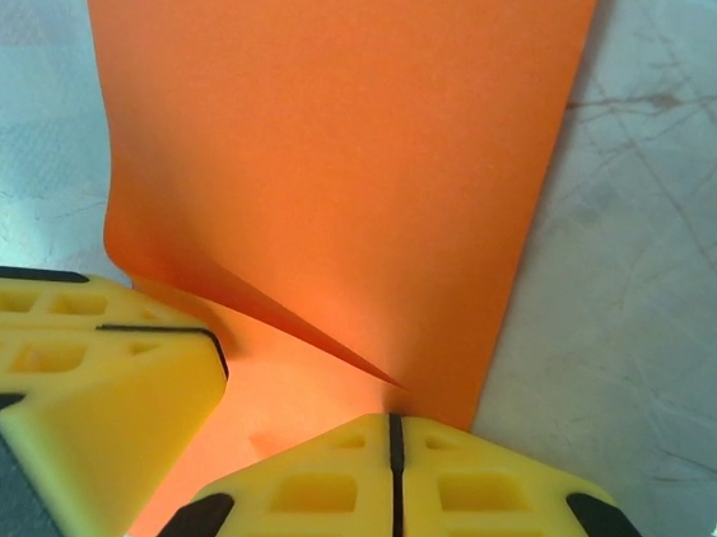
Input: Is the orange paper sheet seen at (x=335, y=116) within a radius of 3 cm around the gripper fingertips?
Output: no
